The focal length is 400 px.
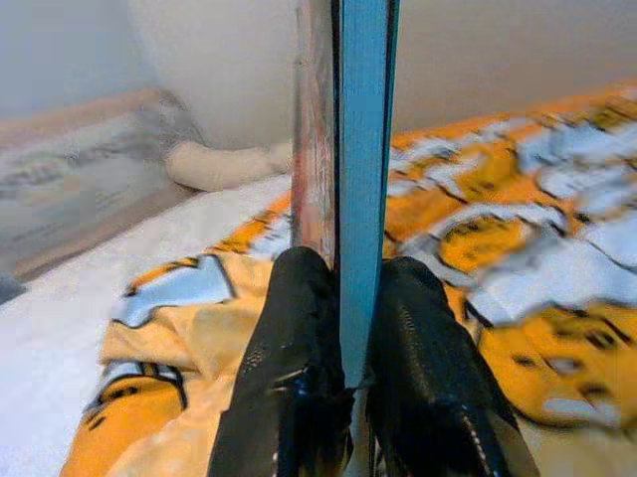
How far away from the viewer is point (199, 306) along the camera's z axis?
1.238 feet

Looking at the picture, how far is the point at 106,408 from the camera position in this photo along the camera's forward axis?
32.9 centimetres

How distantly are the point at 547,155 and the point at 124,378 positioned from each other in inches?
25.06

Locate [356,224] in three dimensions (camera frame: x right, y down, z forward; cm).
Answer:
(0.7, -0.2, 7.2)

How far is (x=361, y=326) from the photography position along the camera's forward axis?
76 millimetres

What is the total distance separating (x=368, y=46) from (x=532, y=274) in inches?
13.34

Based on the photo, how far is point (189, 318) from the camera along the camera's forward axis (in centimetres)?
36.4

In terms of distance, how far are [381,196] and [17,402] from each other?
660 millimetres

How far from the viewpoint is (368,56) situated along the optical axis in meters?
0.065

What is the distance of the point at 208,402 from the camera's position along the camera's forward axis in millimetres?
276

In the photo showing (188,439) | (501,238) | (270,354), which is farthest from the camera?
(501,238)

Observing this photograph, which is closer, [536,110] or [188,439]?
[188,439]

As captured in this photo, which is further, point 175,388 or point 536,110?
point 536,110

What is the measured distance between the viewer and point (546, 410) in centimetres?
22.5

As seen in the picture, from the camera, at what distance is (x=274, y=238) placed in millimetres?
712

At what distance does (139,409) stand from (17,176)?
51.67 inches

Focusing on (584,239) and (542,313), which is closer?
(542,313)

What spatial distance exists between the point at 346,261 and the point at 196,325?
31.4cm

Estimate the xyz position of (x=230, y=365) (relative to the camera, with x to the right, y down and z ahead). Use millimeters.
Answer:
(-71, 105, 325)

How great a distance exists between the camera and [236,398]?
0.062 meters

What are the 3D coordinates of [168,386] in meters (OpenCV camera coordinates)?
(-0.125, 0.126, 0.337)

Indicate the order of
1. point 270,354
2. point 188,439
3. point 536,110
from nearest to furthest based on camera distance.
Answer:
point 270,354, point 188,439, point 536,110

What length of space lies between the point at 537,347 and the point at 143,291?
1.233ft
